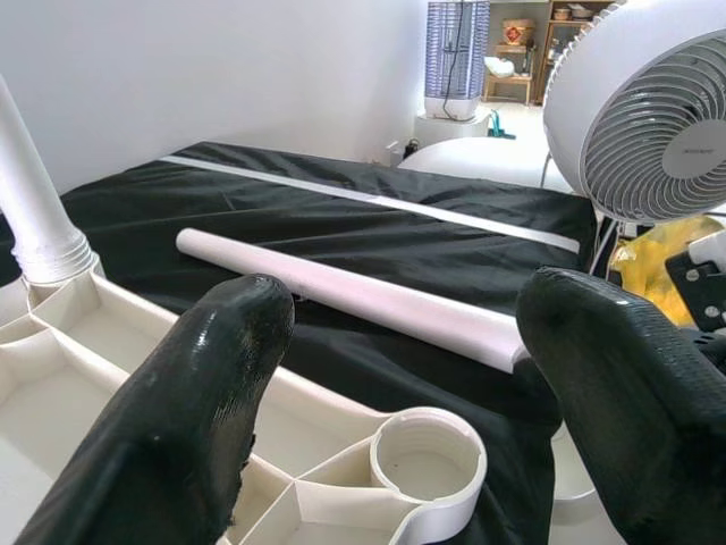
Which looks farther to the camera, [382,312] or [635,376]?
[382,312]

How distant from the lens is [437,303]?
32.6 centimetres

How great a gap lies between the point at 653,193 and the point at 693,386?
0.66 metres

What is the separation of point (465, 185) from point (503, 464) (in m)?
0.43

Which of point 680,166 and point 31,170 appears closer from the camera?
point 31,170

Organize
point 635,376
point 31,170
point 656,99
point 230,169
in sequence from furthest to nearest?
point 230,169
point 656,99
point 31,170
point 635,376

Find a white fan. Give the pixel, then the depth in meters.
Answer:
(657, 102), 0.527 meters

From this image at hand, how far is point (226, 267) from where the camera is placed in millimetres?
411

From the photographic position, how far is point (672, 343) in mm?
66

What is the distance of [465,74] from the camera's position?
139.8 cm

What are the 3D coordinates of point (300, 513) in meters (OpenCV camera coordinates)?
(-0.029, 0.104, 0.199)

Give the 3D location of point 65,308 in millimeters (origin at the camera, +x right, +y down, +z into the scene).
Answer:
(-208, 24, 317)

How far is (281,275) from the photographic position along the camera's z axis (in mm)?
374

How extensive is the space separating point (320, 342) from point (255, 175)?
0.38 meters

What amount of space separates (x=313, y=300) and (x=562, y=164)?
45.9 cm

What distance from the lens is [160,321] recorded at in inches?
12.07

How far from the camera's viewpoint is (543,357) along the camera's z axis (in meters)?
0.09

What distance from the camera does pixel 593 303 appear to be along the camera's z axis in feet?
0.25
